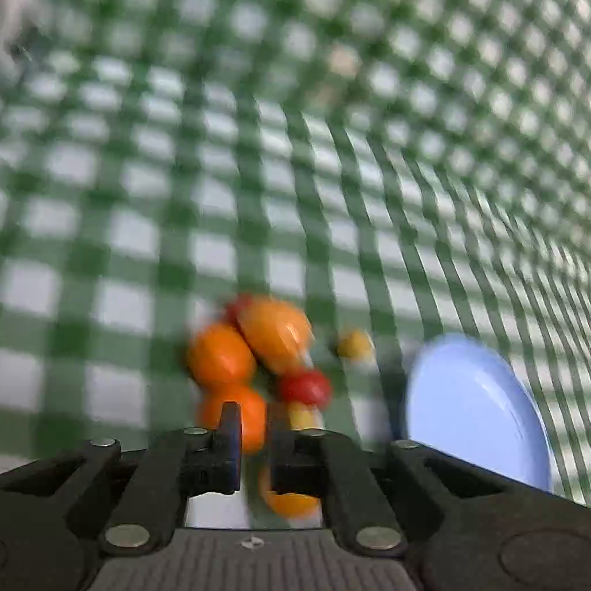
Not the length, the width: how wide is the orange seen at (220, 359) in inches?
roughly 1.5 in

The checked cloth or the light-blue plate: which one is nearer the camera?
the light-blue plate

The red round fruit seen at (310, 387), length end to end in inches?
roughly 1.4 in

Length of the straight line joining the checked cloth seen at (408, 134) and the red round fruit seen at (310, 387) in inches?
roughly 17.1 in

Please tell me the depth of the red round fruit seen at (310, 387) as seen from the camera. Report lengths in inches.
roughly 10.8 in

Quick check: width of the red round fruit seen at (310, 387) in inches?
roughly 0.9 in

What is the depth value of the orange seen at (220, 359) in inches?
roughly 9.8 in

